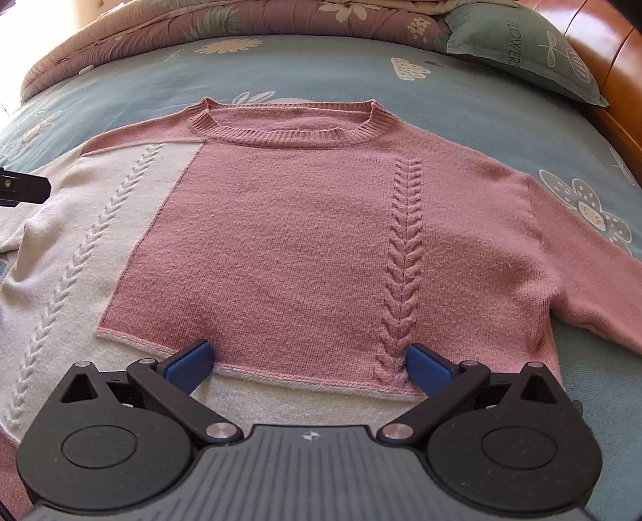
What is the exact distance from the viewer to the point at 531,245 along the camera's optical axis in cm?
18.0

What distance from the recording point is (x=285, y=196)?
0.681 ft

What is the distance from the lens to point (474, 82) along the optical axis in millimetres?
403

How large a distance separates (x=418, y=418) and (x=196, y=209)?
19.6cm

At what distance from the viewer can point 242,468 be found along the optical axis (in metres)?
0.046

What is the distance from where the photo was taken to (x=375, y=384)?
136mm

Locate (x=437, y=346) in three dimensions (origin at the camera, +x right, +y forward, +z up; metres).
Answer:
(0.067, 0.146, -0.038)

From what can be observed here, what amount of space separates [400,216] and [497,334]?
9.9cm

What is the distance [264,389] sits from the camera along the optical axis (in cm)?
13.6

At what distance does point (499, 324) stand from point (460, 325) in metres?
0.028

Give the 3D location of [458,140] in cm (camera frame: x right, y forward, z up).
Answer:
(16.0, 27.3, 14.7)

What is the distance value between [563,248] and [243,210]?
0.260m

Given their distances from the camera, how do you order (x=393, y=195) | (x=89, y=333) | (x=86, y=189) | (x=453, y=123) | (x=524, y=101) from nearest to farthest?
(x=89, y=333), (x=393, y=195), (x=86, y=189), (x=453, y=123), (x=524, y=101)

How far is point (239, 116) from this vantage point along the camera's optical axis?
0.285 m

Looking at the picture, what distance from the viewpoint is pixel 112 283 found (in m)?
0.169

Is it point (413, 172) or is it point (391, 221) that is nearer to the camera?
point (391, 221)

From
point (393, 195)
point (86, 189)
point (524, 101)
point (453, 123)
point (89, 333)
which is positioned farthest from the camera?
point (524, 101)

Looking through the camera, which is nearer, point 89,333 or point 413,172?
point 89,333

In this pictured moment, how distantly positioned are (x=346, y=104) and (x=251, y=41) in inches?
17.89

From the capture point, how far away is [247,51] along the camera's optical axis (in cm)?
46.7

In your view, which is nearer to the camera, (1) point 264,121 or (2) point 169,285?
(2) point 169,285

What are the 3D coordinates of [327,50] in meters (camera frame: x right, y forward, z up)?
(0.033, 0.454, 0.430)

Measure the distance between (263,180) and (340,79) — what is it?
0.252 metres
